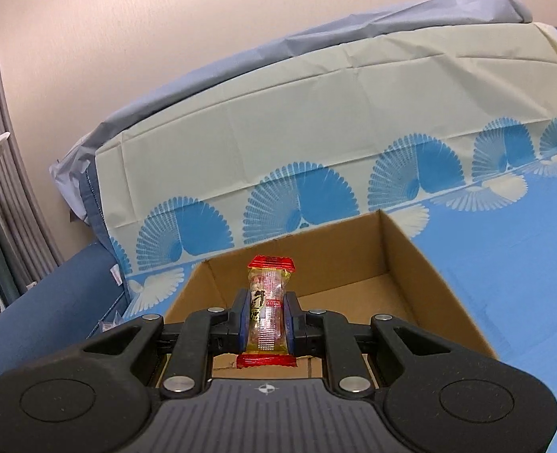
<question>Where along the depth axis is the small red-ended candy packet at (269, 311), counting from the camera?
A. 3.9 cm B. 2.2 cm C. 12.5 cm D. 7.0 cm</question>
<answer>C</answer>
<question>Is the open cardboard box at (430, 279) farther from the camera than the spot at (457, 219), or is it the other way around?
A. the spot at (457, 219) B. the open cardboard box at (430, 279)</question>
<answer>A</answer>
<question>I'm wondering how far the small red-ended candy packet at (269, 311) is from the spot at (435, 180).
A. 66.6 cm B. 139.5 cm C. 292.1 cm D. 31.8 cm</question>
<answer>A</answer>
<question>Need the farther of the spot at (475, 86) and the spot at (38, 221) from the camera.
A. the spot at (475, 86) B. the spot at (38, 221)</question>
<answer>B</answer>
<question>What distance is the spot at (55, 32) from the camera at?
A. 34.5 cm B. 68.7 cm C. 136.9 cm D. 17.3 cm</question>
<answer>B</answer>
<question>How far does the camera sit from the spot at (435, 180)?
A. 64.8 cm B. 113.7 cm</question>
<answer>A</answer>
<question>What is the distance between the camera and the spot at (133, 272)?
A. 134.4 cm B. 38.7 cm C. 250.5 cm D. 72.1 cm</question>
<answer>D</answer>
